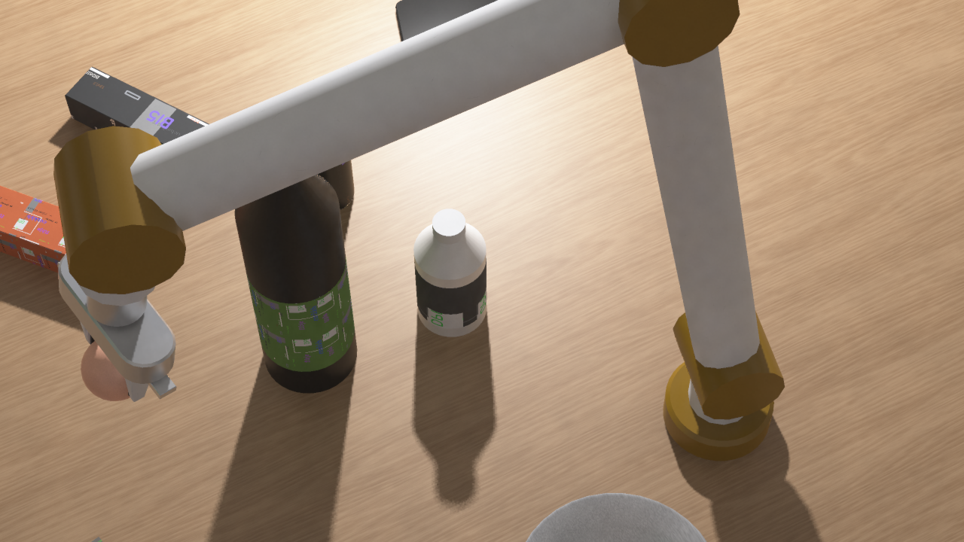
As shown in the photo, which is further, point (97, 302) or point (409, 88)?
point (97, 302)

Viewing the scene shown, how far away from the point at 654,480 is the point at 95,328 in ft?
1.899

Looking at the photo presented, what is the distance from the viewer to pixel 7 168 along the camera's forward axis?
5.976ft

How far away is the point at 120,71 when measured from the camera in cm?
189.3

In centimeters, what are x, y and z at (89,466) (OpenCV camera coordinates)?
(-35.8, 17.8, 163.2)

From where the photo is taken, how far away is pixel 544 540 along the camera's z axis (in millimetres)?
1569

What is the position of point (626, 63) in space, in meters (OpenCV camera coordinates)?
(0.153, -0.219, 1.894)

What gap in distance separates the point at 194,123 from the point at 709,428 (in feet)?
1.983

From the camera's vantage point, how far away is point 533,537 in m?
1.566

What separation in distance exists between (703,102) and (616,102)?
66.2 centimetres

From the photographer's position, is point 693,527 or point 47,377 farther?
point 47,377

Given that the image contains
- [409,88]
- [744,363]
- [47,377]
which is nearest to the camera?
[409,88]

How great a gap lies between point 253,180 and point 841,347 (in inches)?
29.46

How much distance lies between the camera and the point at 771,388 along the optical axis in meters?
1.549

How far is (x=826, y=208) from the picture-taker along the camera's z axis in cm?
178.8

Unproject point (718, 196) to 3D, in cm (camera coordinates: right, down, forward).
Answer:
(17.3, -5.4, 130.6)

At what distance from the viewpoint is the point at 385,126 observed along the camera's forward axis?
1135 millimetres

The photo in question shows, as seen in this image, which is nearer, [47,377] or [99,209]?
[99,209]

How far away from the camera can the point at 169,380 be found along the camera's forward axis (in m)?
1.268

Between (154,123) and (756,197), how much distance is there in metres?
0.610

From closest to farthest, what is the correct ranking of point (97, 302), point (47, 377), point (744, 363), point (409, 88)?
point (409, 88) < point (97, 302) < point (744, 363) < point (47, 377)

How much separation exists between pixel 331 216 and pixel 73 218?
37.6cm

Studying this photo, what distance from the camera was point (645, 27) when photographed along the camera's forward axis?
3.625 feet
